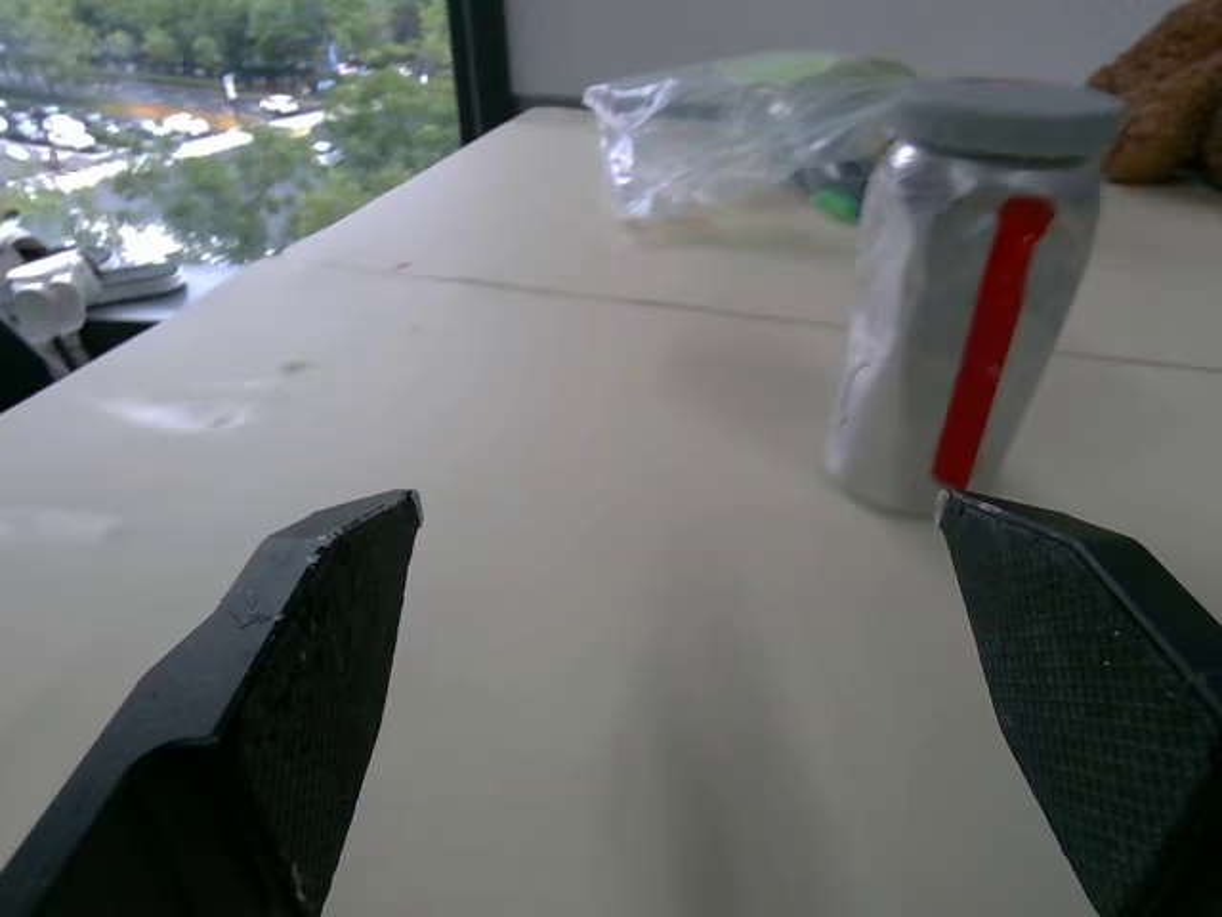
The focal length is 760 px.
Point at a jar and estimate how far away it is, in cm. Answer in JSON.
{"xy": [967, 298], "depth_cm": 16.9}
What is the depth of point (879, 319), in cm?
18.3
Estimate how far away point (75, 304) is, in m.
0.68
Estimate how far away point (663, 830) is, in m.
0.12
